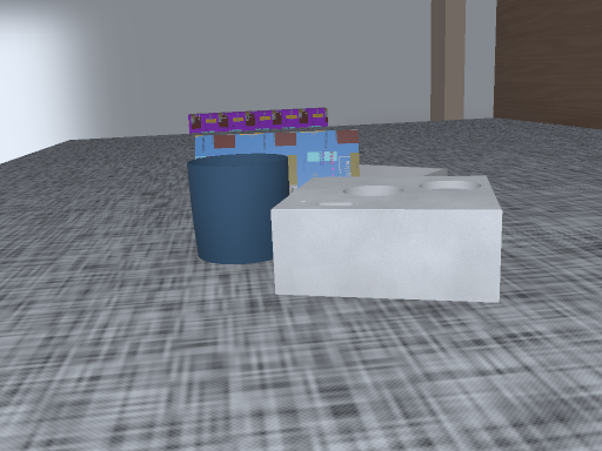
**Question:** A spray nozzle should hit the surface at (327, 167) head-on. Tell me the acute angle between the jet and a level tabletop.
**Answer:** Around 23°.

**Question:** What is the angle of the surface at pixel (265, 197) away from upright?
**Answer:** Around 1°.

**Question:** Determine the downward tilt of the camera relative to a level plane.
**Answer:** Around 13°.

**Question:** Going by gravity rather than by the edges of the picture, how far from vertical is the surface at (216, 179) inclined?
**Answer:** Around 0°.

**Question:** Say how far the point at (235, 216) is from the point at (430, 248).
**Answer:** Around 129 millimetres.

